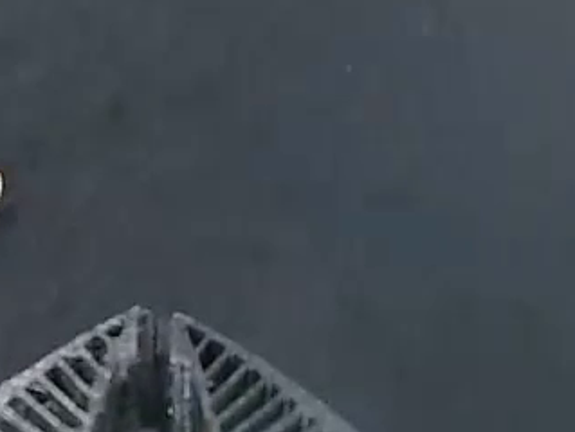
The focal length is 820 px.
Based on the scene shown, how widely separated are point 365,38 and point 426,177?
0.240 ft

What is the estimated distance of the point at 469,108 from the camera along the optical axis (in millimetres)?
394

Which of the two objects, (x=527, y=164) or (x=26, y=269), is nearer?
(x=26, y=269)

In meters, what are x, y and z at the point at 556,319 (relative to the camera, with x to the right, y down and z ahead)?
(0.115, 0.044, 0.368)

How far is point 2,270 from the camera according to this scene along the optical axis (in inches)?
12.12

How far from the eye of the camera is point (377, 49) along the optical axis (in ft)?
1.283

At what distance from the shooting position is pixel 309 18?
38.6 centimetres

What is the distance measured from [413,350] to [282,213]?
0.255 ft

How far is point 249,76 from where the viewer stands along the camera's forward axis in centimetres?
36.7

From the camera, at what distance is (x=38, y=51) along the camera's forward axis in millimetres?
342

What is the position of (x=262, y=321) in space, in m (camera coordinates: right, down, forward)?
(-0.010, 0.042, 0.330)

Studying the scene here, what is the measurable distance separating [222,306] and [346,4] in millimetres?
163

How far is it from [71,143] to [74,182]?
0.058 ft

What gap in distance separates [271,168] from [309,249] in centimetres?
3.9

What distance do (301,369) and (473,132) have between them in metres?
0.142

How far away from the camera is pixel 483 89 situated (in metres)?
0.399

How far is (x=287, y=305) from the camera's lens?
336mm

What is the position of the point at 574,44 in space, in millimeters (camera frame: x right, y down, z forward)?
(142, -86, 423)

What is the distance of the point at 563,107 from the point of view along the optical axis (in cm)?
40.8

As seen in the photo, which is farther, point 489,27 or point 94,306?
point 489,27

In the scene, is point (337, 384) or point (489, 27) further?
point (489, 27)
